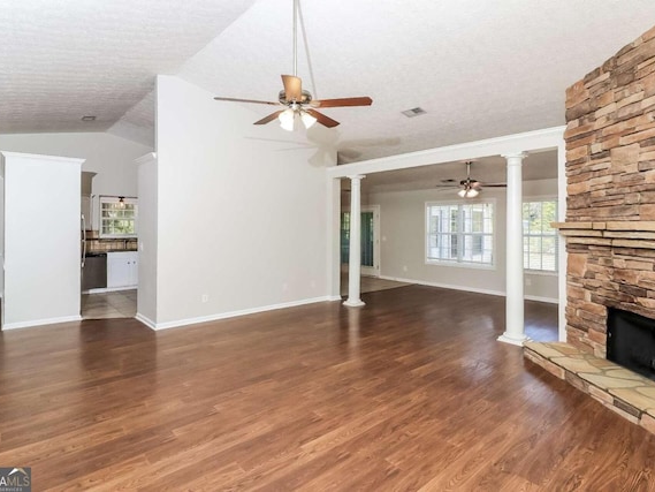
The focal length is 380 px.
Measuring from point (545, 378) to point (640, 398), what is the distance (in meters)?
0.76

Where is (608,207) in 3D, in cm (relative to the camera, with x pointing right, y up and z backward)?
(266, 36, -367)

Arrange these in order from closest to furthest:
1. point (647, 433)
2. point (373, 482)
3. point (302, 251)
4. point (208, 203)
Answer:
point (373, 482) < point (647, 433) < point (208, 203) < point (302, 251)

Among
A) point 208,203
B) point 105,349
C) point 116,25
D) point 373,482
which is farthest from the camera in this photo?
point 208,203

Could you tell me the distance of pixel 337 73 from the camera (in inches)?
184

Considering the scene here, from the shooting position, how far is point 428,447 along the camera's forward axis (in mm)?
2441

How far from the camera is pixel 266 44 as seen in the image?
428 centimetres

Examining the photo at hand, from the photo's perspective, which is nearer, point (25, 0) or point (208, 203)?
point (25, 0)

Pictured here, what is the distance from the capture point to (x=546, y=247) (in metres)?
7.67

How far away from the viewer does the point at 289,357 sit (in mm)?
4135

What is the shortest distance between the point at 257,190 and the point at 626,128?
4.78 metres

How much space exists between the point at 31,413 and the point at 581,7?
532 centimetres

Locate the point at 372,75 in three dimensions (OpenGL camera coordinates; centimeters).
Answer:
(54, 206, -467)

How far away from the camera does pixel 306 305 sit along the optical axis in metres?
6.86

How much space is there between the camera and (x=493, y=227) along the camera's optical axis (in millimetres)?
8424

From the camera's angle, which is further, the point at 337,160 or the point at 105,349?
the point at 337,160

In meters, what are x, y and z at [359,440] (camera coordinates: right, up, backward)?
(0.21, -1.27, -2.51)

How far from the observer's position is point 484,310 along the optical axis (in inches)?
257

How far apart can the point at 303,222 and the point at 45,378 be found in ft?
14.4

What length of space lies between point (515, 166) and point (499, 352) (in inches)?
87.4

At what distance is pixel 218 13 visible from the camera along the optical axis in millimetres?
3717

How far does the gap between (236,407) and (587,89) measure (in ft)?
14.8
